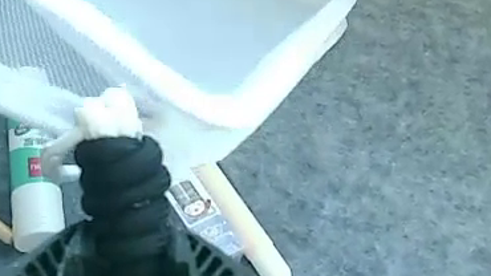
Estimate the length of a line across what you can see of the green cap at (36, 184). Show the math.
True size ≈ 1.8 cm
Edges: (9, 186), (54, 183)
Size in the image = sqrt((54 - 9)^2 + (186 - 183)^2) = 45 px
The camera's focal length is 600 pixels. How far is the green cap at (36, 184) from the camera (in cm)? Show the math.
Depth = focal length * true size / size in the image = 600 * 1.8 / 45 = 24.0 cm
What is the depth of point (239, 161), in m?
0.262
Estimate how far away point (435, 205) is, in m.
0.259
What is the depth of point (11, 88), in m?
0.143
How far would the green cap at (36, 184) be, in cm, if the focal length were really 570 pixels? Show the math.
Depth = focal length * true size / size in the image = 570 * 1.8 / 45 = 22.8 cm
